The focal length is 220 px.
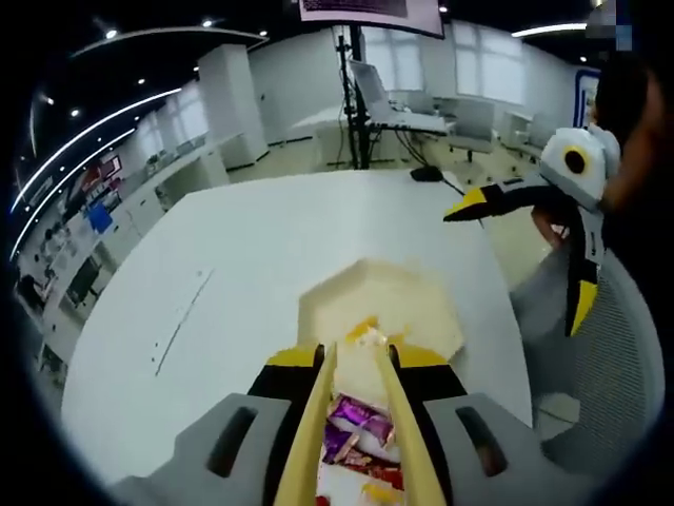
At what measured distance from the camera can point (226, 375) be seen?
0.245 meters

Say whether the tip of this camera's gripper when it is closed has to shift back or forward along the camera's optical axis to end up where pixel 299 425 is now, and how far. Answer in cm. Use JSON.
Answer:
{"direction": "back", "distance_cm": 7.3}

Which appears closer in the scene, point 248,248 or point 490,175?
point 248,248

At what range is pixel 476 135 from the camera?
2.114 meters

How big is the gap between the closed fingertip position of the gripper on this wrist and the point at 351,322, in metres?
0.181

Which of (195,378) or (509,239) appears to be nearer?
(195,378)

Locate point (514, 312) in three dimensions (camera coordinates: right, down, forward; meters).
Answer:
(0.266, 0.104, 0.288)

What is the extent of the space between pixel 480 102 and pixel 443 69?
202.2 cm

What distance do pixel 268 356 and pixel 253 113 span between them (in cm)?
457.5

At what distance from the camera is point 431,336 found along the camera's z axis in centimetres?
26.4

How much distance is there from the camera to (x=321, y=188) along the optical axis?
639mm

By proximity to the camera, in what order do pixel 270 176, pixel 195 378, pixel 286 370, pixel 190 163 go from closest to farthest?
1. pixel 286 370
2. pixel 195 378
3. pixel 190 163
4. pixel 270 176

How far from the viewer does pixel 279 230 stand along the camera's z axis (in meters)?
0.500

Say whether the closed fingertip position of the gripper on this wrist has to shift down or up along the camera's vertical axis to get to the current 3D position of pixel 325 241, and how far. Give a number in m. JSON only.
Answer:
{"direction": "up", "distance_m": 0.066}

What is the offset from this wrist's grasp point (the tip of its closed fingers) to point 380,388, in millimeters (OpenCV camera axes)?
(33, 109, 96)

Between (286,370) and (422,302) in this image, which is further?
(422,302)

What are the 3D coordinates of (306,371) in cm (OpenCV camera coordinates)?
(-1.9, 4.9, 7.9)

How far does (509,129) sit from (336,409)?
4.644 metres

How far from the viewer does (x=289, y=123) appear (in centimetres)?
402.3

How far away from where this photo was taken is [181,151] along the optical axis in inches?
118.79

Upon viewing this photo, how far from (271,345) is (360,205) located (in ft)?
1.244

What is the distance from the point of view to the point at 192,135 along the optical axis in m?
3.437

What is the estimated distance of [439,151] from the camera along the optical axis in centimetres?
296.2

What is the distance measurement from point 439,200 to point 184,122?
5.530 m

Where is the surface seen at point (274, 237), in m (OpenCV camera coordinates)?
(-0.180, -0.027, 0.481)

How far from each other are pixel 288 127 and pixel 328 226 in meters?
4.603

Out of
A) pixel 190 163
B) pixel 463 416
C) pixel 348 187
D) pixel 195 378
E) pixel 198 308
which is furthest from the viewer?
pixel 190 163
